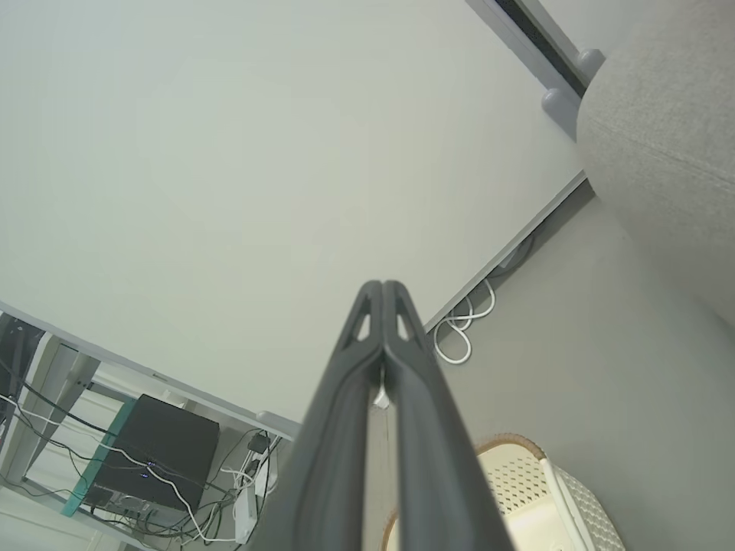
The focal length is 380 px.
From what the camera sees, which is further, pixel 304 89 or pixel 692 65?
pixel 304 89

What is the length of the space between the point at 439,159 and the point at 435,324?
1.242 ft

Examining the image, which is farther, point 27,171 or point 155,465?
point 155,465

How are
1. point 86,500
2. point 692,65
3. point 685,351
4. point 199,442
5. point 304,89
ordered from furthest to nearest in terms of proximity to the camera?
1. point 199,442
2. point 86,500
3. point 304,89
4. point 685,351
5. point 692,65

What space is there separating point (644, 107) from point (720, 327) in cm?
35.4

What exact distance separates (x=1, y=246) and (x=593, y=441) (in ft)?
3.520

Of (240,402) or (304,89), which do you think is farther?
(240,402)

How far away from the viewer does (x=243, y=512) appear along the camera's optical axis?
4.232ft

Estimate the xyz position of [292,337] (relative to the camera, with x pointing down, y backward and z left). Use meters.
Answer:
(0.139, -0.862, 0.171)

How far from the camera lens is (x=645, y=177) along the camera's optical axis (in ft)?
0.890

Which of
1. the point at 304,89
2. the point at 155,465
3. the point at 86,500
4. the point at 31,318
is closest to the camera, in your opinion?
the point at 304,89

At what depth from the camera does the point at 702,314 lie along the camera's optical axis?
18.43 inches

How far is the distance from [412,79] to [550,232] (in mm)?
441

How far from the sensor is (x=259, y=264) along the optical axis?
0.760 meters

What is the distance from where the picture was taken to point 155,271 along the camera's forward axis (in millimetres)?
759

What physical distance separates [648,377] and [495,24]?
0.569 meters

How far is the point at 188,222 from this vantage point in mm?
708

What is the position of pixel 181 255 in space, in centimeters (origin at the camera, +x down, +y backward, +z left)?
(-3.8, -74.3, 36.2)

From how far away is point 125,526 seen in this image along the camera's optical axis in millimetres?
1666

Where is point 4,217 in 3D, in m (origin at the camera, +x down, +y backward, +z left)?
(-0.105, -0.684, 0.660)

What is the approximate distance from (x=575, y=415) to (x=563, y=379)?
6.3 centimetres

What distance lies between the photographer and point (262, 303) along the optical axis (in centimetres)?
81.1

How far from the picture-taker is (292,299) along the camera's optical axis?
2.657ft
